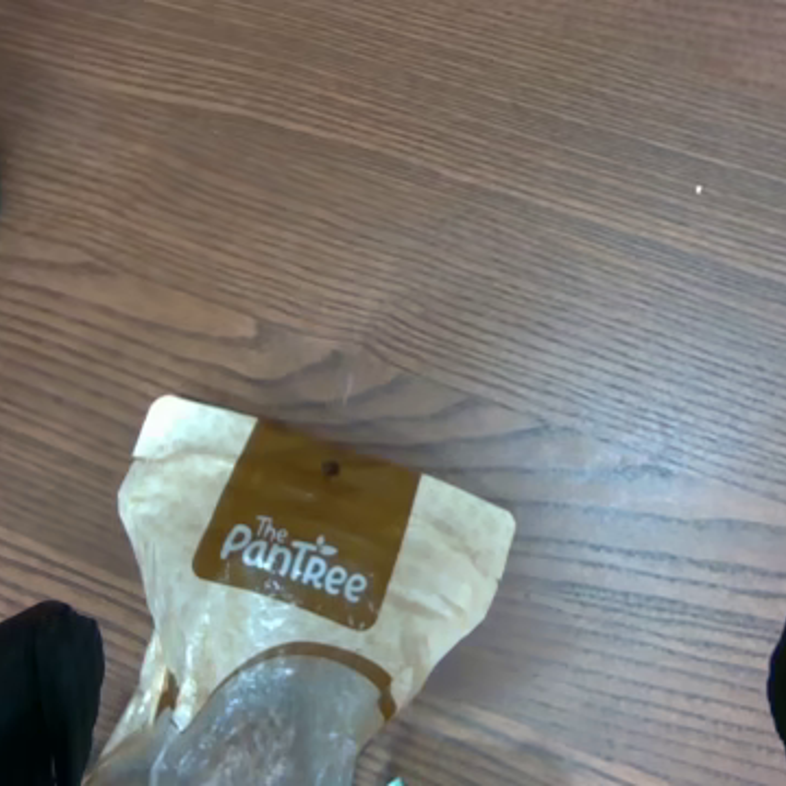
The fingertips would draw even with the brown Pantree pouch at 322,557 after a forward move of 13 centimeters.
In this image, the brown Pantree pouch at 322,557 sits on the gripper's left.
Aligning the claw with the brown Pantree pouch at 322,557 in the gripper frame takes 4 centimeters to the left and 9 centimeters down.
